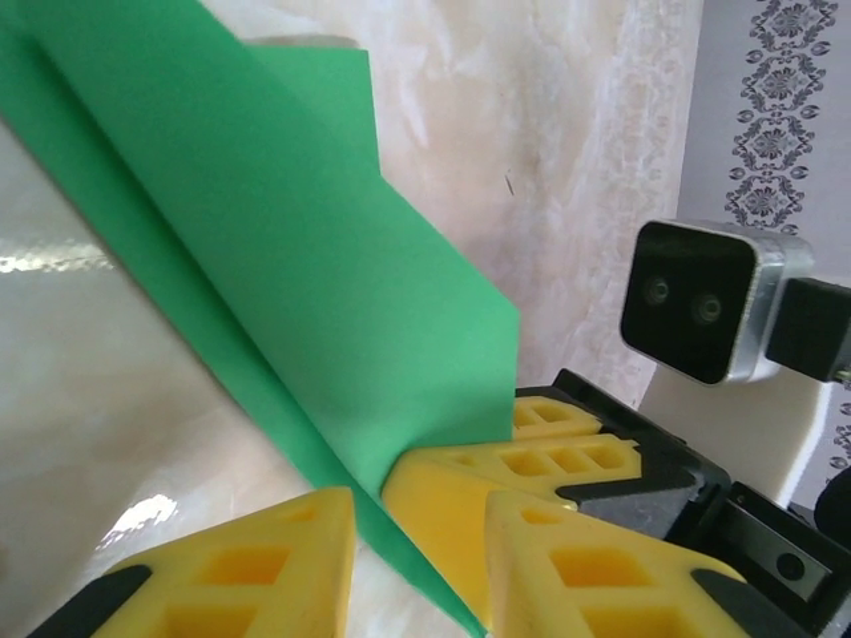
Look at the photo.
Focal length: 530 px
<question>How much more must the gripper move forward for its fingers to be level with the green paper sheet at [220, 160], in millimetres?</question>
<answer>17mm</answer>
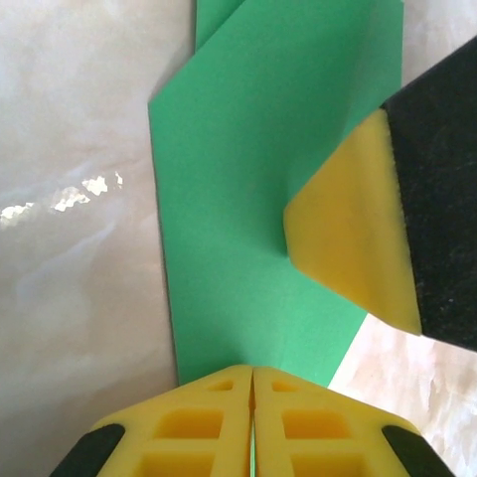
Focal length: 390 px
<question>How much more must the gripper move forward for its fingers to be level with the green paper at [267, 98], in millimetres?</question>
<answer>36mm</answer>
